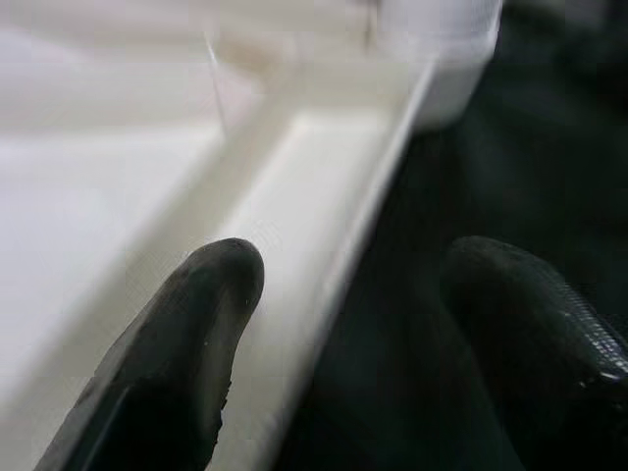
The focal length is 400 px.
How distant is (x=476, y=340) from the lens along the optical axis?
7.9 centimetres

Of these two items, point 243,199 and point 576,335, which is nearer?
point 576,335

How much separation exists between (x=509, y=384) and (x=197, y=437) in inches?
2.06

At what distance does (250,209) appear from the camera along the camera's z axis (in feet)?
0.53

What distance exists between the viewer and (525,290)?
6.9cm

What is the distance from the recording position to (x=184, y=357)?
59mm

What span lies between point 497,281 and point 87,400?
0.232ft

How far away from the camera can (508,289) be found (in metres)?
0.07

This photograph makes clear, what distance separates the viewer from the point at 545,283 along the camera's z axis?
69 millimetres

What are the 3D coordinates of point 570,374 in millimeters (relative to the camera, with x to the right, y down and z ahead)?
(37, 20, 58)

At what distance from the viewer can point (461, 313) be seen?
8.5cm

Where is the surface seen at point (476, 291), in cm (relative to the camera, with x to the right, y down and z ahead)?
(3.2, 1.2, 8.0)

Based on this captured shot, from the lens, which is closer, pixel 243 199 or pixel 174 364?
pixel 174 364

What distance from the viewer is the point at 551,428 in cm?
6.1

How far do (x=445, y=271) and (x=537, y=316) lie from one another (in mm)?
29

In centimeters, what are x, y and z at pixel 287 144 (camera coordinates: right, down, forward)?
(-1.5, -4.2, 18.6)

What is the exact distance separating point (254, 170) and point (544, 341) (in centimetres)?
13.6

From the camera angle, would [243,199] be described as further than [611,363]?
Yes

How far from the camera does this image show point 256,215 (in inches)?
6.26

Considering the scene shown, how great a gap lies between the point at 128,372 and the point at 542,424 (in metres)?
0.06
